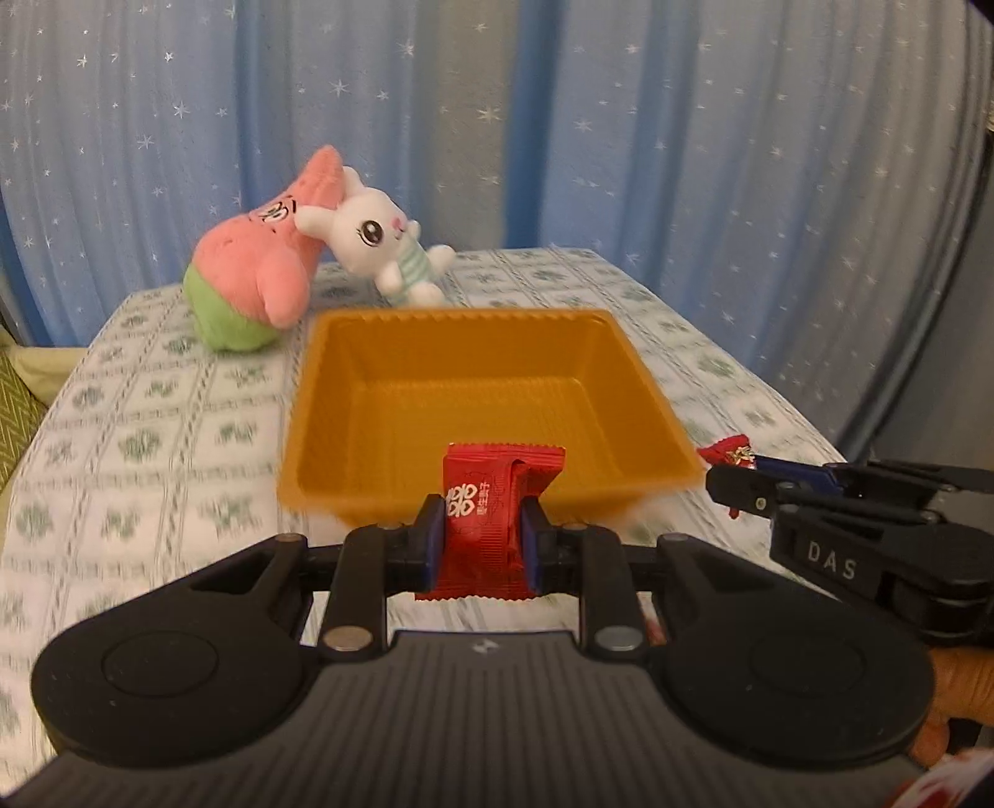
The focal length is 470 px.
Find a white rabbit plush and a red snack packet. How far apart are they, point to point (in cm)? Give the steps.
White rabbit plush: at (371, 237), depth ≈ 45.7 cm
Red snack packet: at (488, 481), depth ≈ 14.2 cm
Difference in the image plane ≈ 22.5 cm
Depth difference = 45.7 - 14.2 = 31.5 cm
Distance = sqrt(difference in the image plane^2 + depth difference^2) = sqrt(22.5^2 + 31.5^2) = 38.7 cm
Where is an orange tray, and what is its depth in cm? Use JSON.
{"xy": [395, 385], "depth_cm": 42.2}
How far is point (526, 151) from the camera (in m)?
0.720
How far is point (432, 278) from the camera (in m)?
0.527
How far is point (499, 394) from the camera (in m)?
0.424
